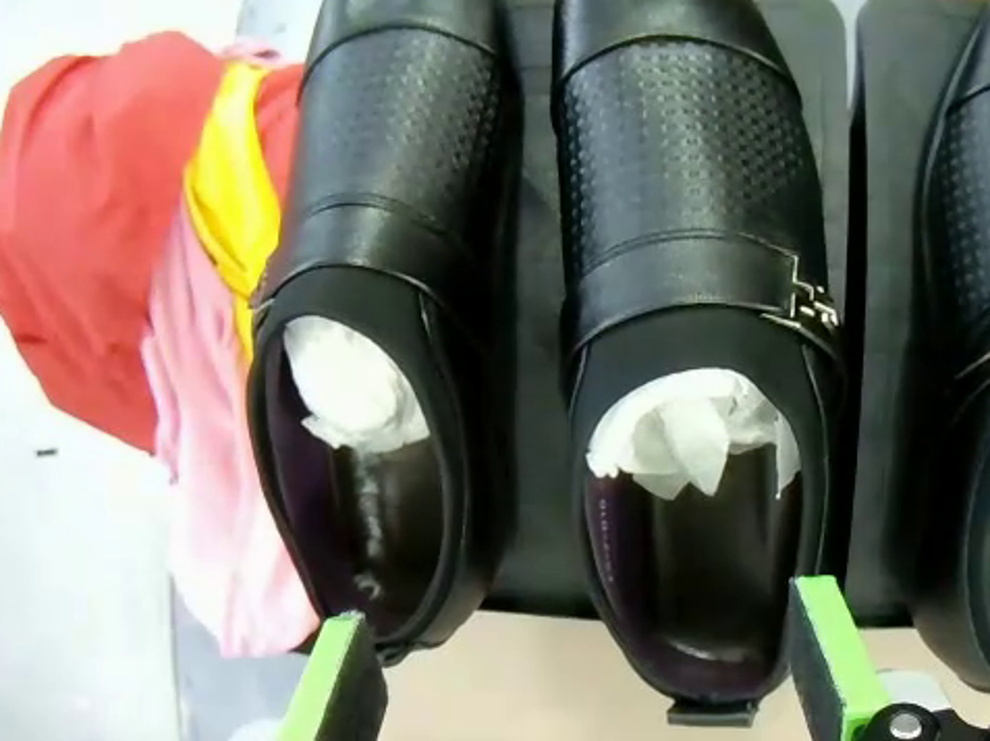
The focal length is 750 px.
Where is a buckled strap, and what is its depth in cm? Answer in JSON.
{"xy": [715, 268], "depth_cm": 18.3}
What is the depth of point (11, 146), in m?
0.559
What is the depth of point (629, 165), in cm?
19.8
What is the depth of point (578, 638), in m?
0.364
